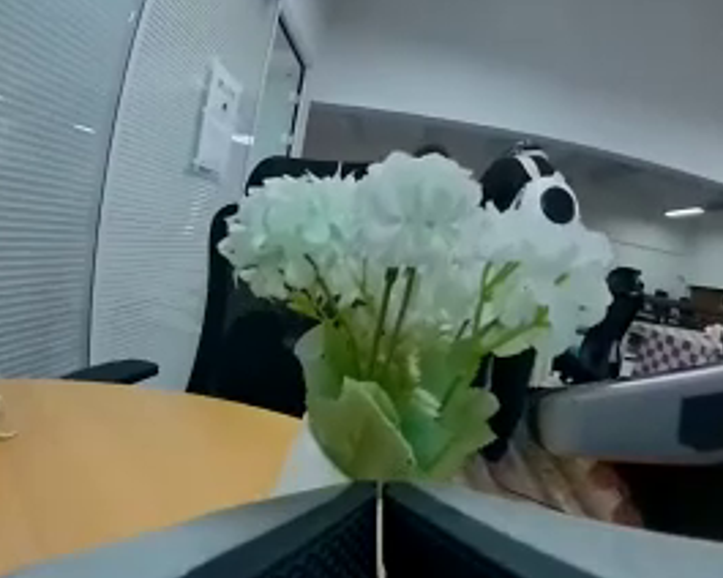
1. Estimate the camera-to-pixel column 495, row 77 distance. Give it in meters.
3.1
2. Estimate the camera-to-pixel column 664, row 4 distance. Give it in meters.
2.7
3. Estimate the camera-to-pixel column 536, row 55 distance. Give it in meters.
3.0
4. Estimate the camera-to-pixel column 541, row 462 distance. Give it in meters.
2.1
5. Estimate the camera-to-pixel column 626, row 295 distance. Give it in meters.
2.5
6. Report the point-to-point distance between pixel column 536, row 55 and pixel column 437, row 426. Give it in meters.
3.8
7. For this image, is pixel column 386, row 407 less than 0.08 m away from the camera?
no
